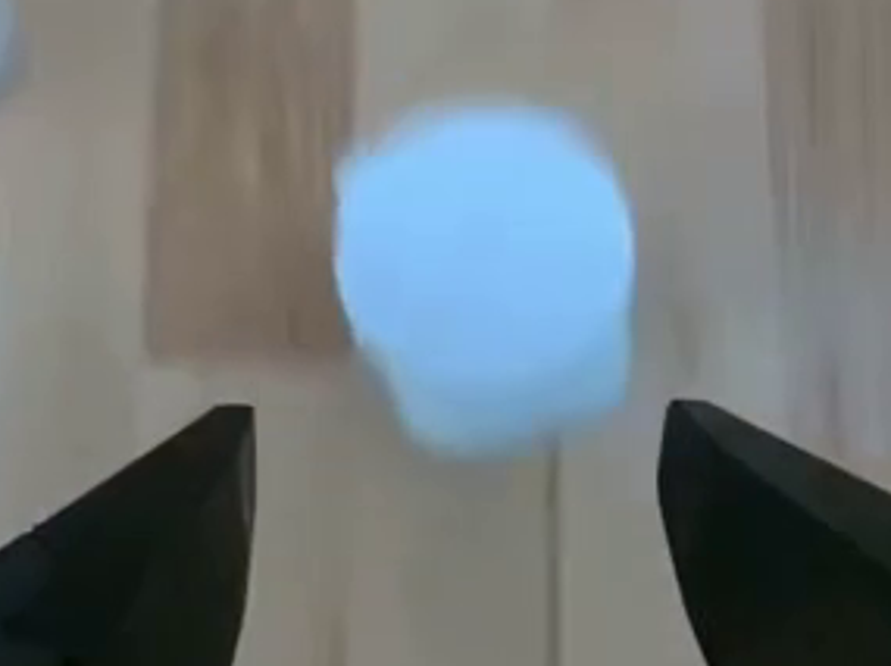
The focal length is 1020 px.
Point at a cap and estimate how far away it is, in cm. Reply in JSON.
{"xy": [483, 298], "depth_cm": 13.3}
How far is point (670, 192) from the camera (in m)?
0.213
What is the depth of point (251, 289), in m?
0.224
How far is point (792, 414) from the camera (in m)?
0.203
